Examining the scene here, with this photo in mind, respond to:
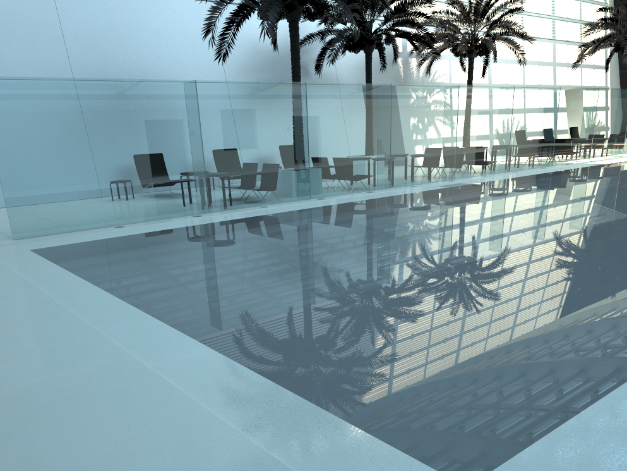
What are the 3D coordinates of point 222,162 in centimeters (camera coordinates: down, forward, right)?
(-155, 1244, -197)

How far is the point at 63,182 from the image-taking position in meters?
10.4

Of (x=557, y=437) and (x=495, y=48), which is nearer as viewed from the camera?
(x=557, y=437)

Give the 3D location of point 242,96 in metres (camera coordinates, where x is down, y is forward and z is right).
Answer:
(-2.92, 12.59, -1.54)

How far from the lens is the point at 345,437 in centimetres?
300

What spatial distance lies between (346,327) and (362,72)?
20.3 meters

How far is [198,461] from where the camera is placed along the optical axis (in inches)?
108

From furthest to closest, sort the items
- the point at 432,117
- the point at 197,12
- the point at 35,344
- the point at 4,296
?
the point at 197,12
the point at 432,117
the point at 4,296
the point at 35,344

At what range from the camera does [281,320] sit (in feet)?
16.8

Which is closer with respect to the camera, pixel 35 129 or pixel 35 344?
pixel 35 344

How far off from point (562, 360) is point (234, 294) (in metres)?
3.44

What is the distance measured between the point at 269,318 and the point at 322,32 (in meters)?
17.5

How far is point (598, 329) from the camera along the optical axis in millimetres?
4557

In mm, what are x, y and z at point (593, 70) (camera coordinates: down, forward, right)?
(-9691, 35563, 16857)

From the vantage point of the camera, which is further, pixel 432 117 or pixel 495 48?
pixel 495 48

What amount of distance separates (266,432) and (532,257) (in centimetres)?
524

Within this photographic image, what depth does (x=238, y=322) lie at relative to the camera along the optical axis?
5.12 m

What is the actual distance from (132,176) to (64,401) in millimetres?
8229

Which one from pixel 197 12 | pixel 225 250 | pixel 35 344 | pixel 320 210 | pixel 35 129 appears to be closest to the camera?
pixel 35 344

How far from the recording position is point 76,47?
1692cm

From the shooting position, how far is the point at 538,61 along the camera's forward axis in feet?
104

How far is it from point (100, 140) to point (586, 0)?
1333 inches

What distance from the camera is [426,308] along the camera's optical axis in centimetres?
530
